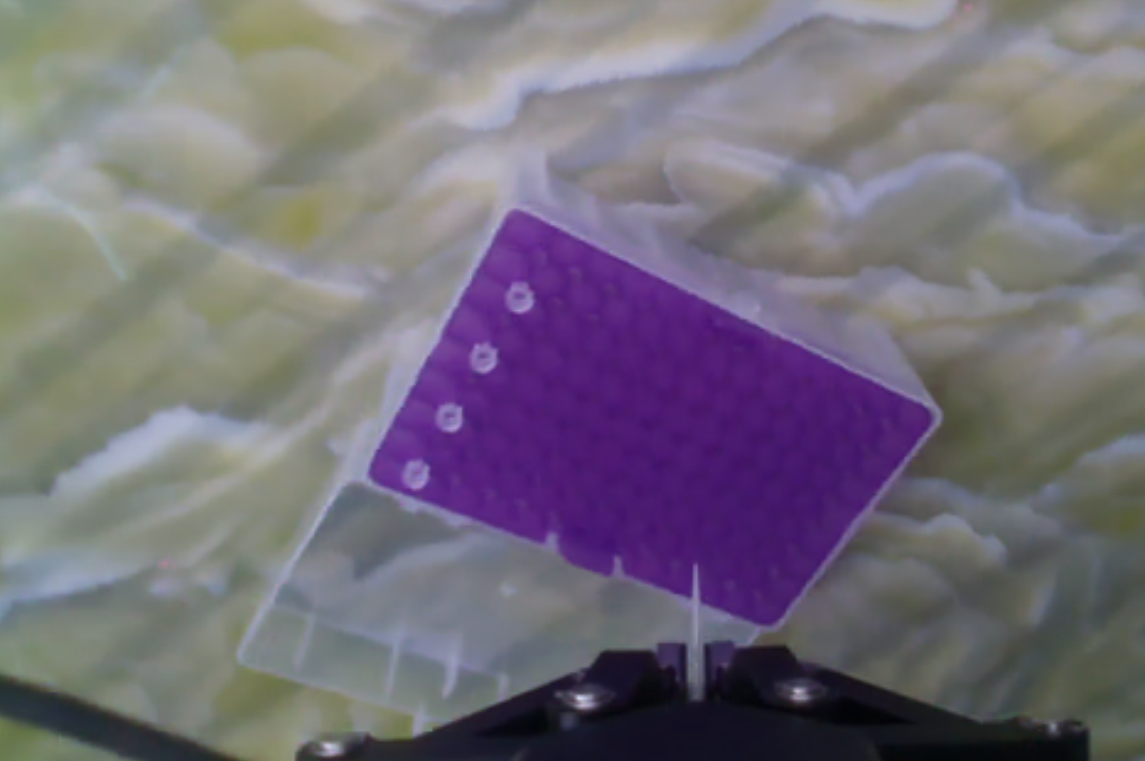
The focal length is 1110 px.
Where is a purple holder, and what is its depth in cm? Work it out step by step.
Position in the image: (627, 421)
Edge pixels: (443, 334), (870, 502)
Size in pixels = sqrt((870 - 443)^2 + (502 - 334)^2) = 459 px
Actual size ≈ 11.8 cm
Distance from the camera = focal length * actual size / size in pixels = 1110 * 11.8 / 459 = 28.5 cm
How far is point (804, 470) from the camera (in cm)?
28.3
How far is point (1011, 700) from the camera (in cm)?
40.3
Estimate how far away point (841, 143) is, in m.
0.288
